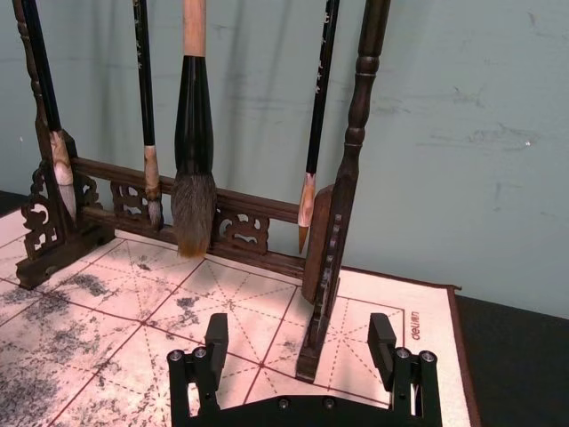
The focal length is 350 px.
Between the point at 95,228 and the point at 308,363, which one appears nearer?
the point at 308,363

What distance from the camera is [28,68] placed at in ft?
0.859

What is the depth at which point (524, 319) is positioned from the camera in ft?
1.008

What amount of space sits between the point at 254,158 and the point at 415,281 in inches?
8.02

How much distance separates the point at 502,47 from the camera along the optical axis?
268 mm

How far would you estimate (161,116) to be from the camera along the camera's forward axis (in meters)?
0.370

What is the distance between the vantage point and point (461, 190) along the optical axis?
1.045ft

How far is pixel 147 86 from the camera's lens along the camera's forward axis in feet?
0.760

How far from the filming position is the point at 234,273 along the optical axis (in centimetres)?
34.2

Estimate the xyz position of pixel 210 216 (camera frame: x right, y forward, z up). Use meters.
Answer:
(-0.051, 0.249, -0.002)

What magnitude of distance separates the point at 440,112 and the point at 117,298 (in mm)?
319

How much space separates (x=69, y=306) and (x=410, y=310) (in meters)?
0.290

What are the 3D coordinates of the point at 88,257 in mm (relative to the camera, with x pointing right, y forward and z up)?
(-193, 347, -44)

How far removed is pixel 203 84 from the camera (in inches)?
8.48

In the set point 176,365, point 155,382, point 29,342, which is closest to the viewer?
point 176,365

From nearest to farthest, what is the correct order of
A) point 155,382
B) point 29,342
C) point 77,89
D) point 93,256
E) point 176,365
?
1. point 176,365
2. point 155,382
3. point 29,342
4. point 93,256
5. point 77,89

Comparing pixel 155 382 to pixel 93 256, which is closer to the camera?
pixel 155 382

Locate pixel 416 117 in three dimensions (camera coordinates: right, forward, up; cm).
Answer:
(11.7, 30.4, 8.4)

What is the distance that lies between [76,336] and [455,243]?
0.338 metres

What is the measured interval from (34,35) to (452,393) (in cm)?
37.6

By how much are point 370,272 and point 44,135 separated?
12.59 inches

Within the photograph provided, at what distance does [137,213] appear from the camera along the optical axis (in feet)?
0.985

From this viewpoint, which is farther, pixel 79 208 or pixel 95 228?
pixel 95 228
